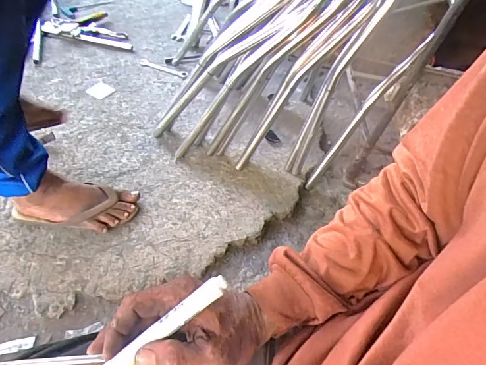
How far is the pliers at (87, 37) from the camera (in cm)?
122.6
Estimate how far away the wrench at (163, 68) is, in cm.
116.4
